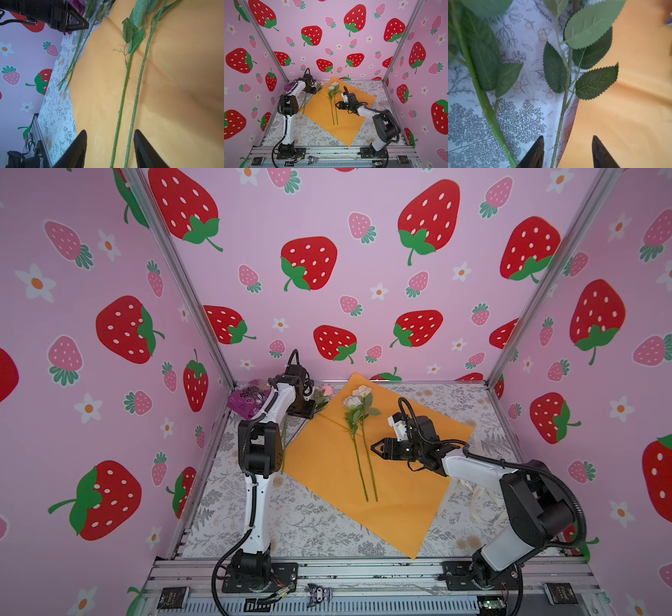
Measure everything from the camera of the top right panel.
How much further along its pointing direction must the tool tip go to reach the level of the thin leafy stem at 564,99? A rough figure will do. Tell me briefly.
4 centimetres ahead.

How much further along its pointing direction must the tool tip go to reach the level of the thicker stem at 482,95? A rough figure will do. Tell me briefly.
4 centimetres ahead.

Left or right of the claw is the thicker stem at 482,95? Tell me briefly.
I'm going with left.

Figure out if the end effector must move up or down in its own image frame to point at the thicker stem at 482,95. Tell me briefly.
In the picture, up.

